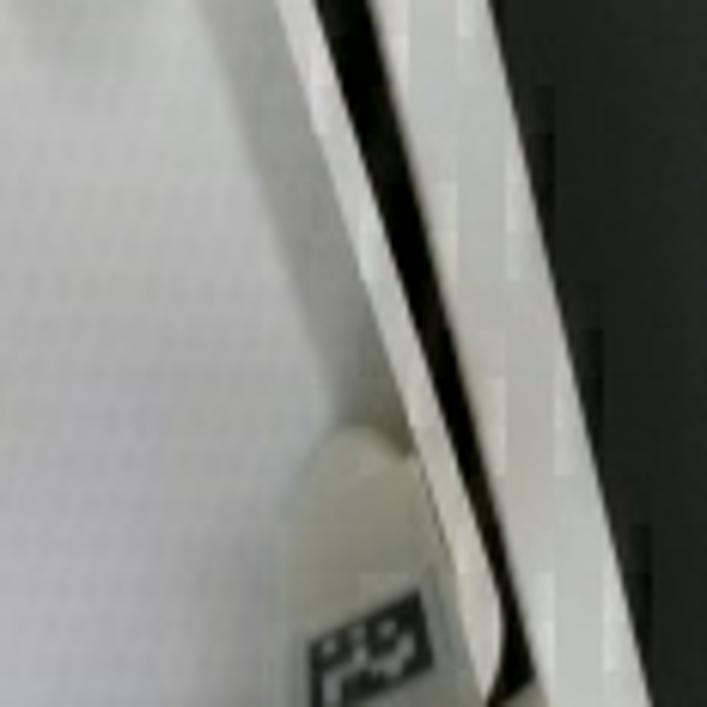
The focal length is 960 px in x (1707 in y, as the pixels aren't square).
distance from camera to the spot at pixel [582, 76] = 0.230m
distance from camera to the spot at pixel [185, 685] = 0.237m
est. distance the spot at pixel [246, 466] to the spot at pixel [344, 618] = 0.067m
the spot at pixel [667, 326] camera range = 0.238m
